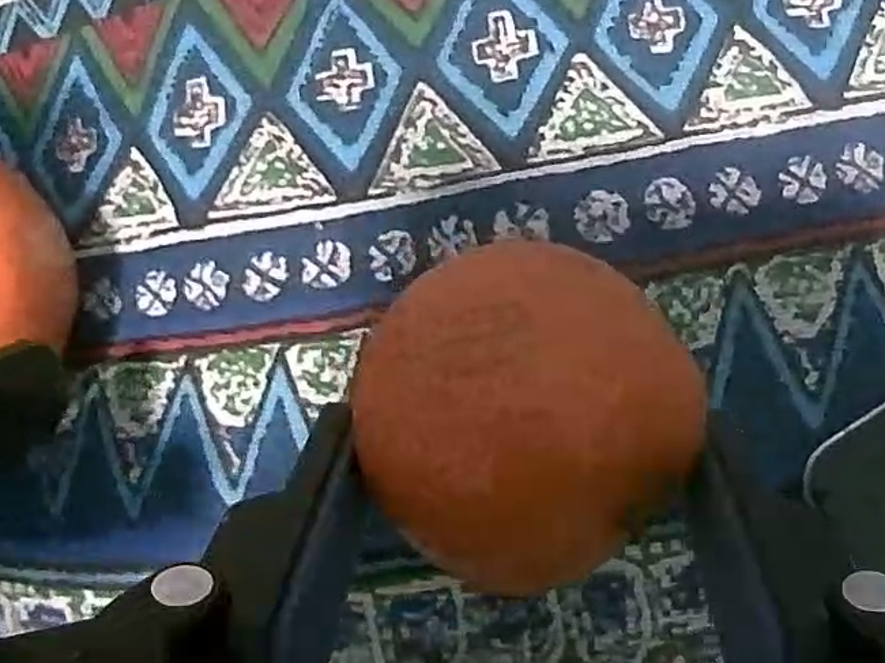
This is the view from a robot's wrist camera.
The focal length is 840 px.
If the goal is to get the patterned cloth at (x=873, y=19) farther from the photo's vertical midline, should I tap its right or left side? Left.
With sorted(objs, key=lambda o: o.x), would the patterned cloth at (x=873, y=19) appear after or before a detection at the image's centre column? After.
